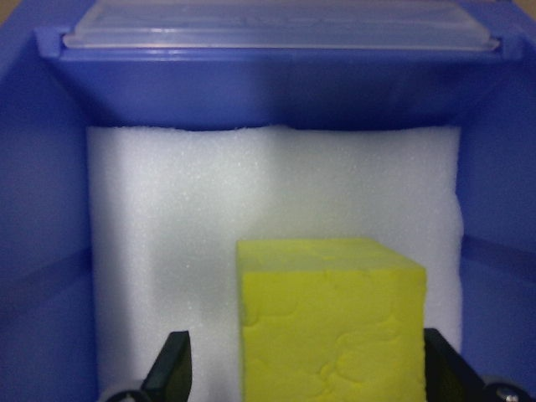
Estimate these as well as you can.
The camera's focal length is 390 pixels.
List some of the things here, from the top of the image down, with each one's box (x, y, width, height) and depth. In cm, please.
blue plastic bin: [0, 0, 536, 401]; 14.0 cm
white foam sheet: [88, 126, 374, 276]; 17.4 cm

